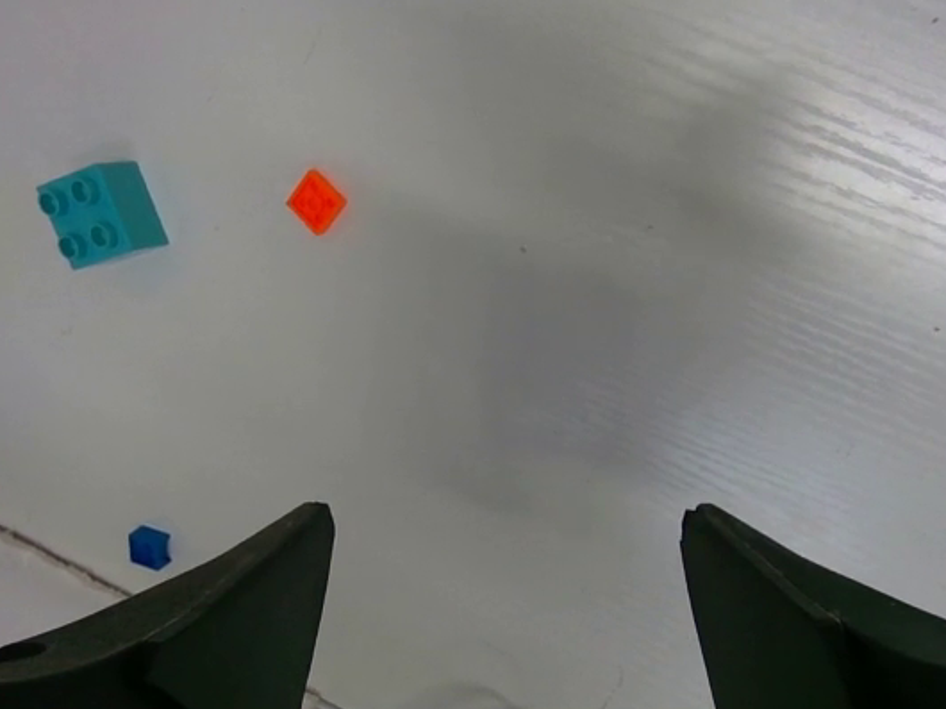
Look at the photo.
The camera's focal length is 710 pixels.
- Is the width of the small teal cube at pixel x=102, y=215 under 60 mm? Yes or no?
- yes
- what sideways direction should the small teal cube at pixel x=102, y=215 move in to be centred in the image horizontally?
- right
- Up or down in the image: which way must the small teal cube at pixel x=102, y=215 move to reach the tiny blue lego at pixel x=145, y=540?
- down
